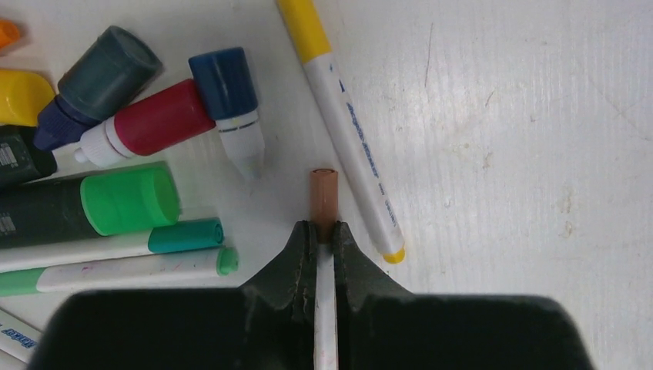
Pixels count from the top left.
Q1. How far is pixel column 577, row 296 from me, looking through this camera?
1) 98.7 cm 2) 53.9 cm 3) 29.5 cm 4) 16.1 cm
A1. 4) 16.1 cm

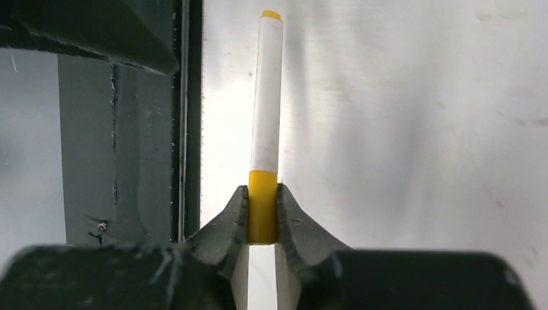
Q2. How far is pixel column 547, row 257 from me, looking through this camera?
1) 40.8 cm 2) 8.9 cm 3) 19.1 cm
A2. 3) 19.1 cm

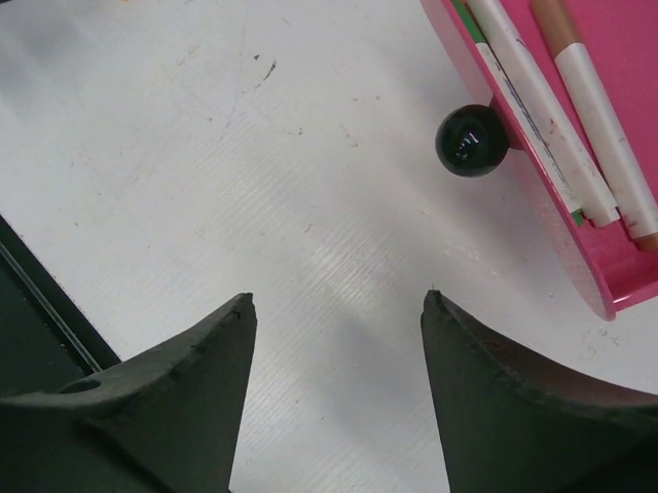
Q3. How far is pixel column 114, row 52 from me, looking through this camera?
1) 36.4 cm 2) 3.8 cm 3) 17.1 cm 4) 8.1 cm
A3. 1) 36.4 cm

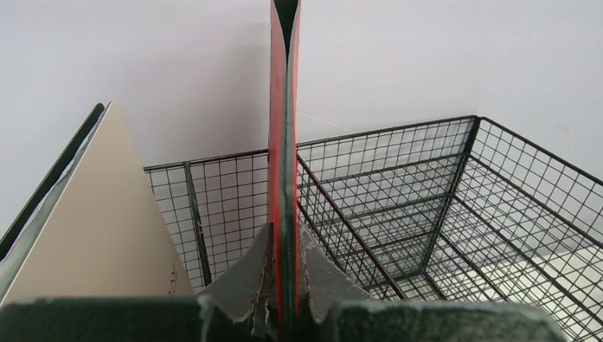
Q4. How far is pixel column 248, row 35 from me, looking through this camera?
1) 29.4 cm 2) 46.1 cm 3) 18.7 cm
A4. 1) 29.4 cm

